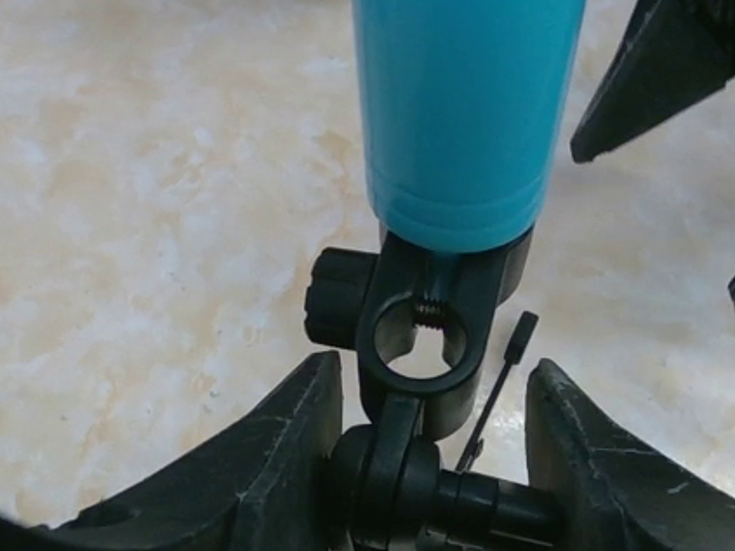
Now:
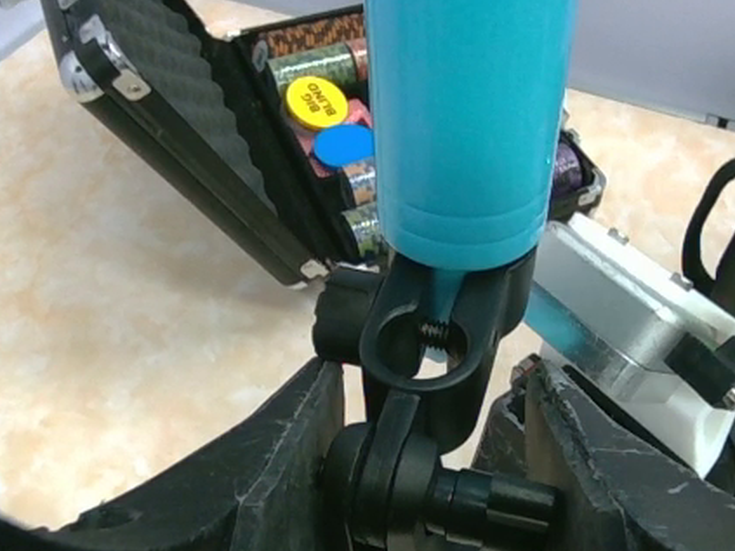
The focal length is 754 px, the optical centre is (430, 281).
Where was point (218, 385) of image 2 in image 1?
[284, 55]
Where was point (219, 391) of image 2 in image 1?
[286, 63]
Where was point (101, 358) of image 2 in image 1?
[142, 26]
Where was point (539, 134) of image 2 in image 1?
moved
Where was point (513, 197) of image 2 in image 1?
moved
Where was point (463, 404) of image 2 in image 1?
moved
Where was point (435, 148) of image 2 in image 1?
moved
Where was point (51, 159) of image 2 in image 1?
out of view
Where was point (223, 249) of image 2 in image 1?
out of view
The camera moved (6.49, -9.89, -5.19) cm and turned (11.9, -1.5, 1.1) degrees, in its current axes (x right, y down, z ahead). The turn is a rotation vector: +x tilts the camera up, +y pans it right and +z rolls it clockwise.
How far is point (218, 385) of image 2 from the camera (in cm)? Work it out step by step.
Same point in image 1: (284, 55)
Lens distortion: small
With the camera's turn undone = (284, 55) rotated by (-11.9, 1.5, -1.1) degrees = (307, 221)
Shift in y = 221 - 385 = -164 px
Pixels from centre = 221 - 281 = -60 px
Depth = (focal length * move down - pixels from centre * move ahead) / shift = (754 * (-9.89) - (-60) * (-5.19)) / (-164) = (-7457.06 - 311.4) / (-164) = -7768.46 / (-164) = 47.4 cm
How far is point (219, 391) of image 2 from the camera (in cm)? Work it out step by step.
Same point in image 1: (286, 63)
Lens distortion: small
With the camera's turn undone = (286, 63) rotated by (-11.9, 1.5, -1.1) degrees = (309, 228)
Shift in y = 228 - 391 = -163 px
Pixels from centre = 228 - 281 = -53 px
Depth = (focal length * move down - pixels from centre * move ahead) / shift = (754 * (-9.89) - (-53) * (-5.19)) / (-163) = (-7457.06 - 275.07) / (-163) = -7732.13 / (-163) = 47.4 cm
